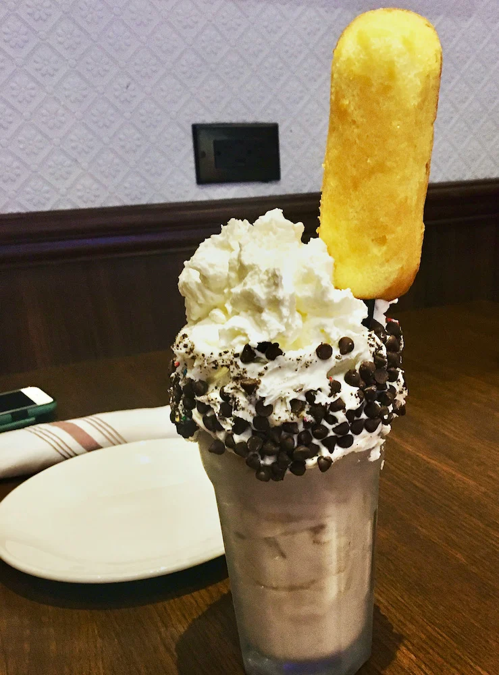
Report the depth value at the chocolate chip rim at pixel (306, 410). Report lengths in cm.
~35.5 cm
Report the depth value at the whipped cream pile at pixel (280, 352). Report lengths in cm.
~35.3 cm
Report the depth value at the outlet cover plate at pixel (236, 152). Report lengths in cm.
~109.8 cm
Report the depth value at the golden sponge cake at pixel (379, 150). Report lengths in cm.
~35.8 cm
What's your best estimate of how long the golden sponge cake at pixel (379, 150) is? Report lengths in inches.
~4.5 in
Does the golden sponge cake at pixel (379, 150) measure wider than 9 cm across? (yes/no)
no
